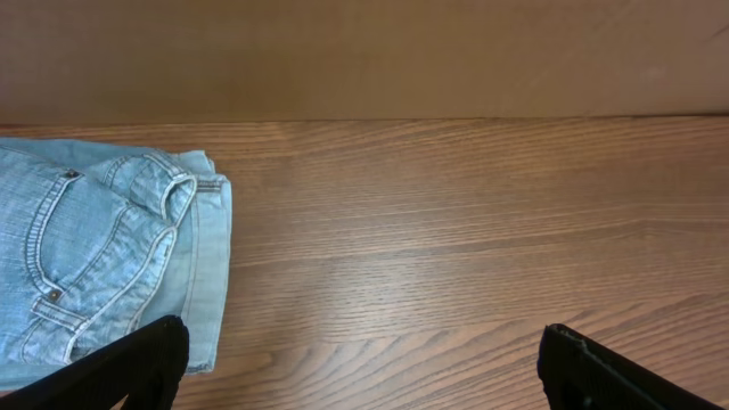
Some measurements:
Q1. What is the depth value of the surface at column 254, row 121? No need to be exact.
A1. Around 427 mm

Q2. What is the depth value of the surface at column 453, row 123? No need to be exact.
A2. Around 480 mm

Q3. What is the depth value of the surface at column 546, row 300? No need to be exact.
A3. Around 433 mm

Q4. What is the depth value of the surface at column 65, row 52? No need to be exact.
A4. Around 280 mm

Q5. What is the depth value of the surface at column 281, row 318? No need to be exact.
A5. Around 376 mm

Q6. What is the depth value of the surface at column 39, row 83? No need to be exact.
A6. Around 315 mm

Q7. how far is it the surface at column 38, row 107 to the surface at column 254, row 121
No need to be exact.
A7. Around 201 mm

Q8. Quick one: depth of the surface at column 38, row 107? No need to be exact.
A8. Around 351 mm

